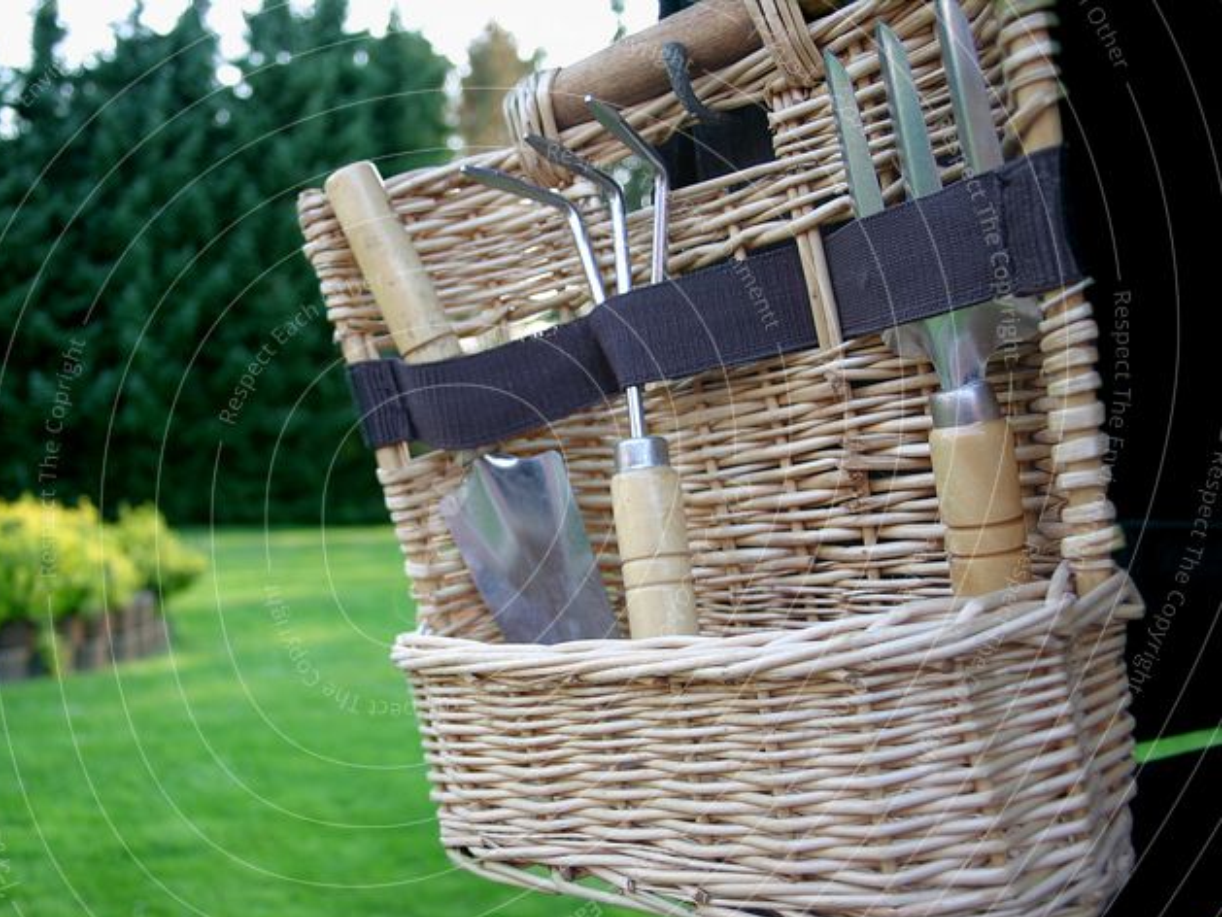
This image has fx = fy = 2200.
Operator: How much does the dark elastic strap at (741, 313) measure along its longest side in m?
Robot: 0.371 m.
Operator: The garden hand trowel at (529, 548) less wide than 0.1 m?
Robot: Yep.
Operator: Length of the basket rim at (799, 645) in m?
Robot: 0.328 m.
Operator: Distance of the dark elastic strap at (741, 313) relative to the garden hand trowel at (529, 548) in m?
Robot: 0.167 m.
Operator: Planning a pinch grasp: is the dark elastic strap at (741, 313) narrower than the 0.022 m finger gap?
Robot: Nope.
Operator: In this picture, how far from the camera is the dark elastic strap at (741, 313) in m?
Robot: 1.116 m.
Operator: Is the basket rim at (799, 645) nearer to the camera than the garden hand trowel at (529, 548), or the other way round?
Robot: The basket rim.
